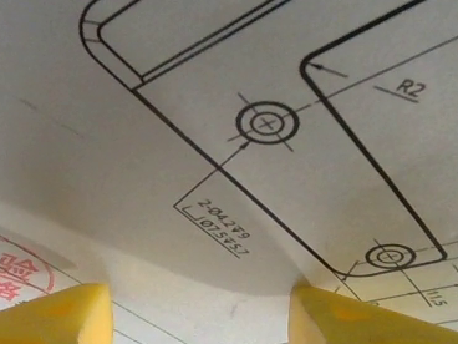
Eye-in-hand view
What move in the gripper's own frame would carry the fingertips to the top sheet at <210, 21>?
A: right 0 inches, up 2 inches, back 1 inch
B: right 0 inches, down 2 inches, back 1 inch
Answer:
A
